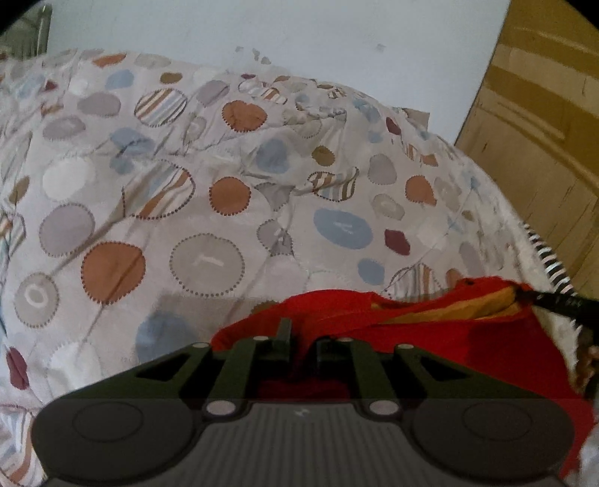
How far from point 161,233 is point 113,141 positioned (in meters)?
0.151

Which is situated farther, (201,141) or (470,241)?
(470,241)

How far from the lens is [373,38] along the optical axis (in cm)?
93.5

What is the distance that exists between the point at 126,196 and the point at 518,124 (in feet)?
4.758

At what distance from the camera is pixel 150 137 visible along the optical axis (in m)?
0.294

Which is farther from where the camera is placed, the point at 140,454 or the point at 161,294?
the point at 161,294

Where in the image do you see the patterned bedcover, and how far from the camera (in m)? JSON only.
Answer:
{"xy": [210, 209], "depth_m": 0.275}

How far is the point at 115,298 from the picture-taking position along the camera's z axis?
0.191 meters

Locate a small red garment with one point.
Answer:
(486, 344)

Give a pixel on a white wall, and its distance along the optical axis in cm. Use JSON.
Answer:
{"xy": [299, 29], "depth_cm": 89.7}

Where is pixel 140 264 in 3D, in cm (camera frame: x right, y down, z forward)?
(-14.5, 0.4, 21.7)

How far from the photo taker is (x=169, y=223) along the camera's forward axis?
24.8cm

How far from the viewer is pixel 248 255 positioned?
0.874ft

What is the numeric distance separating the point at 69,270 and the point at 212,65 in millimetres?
1195

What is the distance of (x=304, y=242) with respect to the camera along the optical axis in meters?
0.299

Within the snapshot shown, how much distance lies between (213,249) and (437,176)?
0.424 meters

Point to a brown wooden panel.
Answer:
[542,112]

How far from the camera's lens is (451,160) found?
57.1 cm

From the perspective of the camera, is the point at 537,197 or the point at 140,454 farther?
the point at 537,197

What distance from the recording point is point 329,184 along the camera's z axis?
1.224ft

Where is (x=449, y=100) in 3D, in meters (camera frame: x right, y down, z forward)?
(0.777, -0.853, 1.152)
